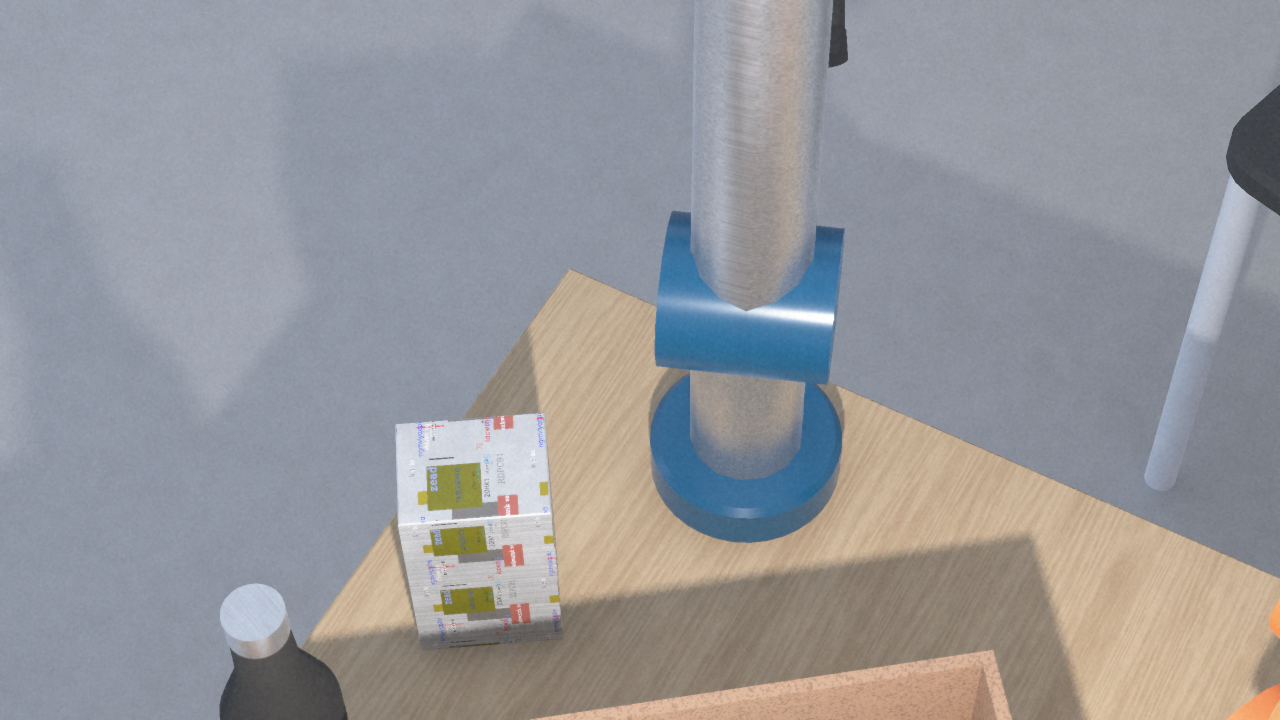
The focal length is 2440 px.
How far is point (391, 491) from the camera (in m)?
2.200
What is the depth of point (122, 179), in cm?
241.4
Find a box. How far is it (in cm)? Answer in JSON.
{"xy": [478, 530], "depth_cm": 126.0}
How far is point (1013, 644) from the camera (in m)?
1.357
